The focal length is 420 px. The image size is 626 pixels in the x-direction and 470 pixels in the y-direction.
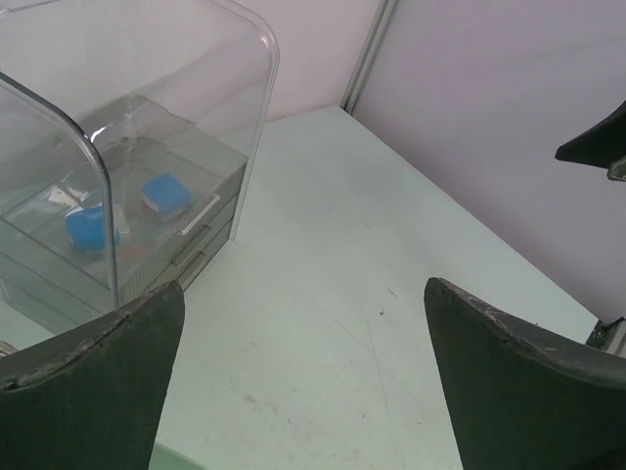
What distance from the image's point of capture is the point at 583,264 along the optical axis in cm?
80.3

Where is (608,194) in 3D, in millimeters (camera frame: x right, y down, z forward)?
(515, -70, 733)

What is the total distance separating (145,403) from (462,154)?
887mm

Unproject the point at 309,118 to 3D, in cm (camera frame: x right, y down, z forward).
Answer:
(-0.8, -25.6, 93.0)

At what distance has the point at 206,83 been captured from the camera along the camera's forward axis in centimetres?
35.9

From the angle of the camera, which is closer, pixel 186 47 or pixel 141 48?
pixel 141 48

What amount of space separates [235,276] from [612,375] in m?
0.552

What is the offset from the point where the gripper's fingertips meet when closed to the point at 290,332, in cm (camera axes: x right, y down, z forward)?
(-2.7, 11.2, 41.0)

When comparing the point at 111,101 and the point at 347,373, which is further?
the point at 347,373

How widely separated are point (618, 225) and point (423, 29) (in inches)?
20.51

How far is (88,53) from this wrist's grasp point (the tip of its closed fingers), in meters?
0.259

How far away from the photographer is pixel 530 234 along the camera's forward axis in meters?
0.852

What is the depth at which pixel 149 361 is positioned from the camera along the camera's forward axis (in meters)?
0.116

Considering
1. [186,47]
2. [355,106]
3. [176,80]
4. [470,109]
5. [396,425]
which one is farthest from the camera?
[355,106]

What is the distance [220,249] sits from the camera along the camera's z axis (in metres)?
0.615

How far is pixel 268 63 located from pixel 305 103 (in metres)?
0.511

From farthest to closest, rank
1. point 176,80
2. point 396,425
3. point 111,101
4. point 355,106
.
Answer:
point 355,106, point 396,425, point 176,80, point 111,101

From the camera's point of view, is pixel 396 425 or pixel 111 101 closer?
pixel 111 101

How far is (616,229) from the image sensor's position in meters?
0.743

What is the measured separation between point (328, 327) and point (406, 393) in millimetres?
132

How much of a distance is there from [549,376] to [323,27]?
842 millimetres

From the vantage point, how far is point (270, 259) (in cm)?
63.2

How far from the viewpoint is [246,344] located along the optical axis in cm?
53.0

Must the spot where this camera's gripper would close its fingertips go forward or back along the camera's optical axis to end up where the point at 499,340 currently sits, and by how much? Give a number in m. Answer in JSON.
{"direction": "back", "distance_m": 0.058}

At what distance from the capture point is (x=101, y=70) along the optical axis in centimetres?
28.7

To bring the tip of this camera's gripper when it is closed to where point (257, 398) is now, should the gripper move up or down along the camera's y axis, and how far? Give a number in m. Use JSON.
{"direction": "down", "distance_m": 0.172}

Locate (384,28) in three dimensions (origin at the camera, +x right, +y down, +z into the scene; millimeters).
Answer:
(153, -440, 899)
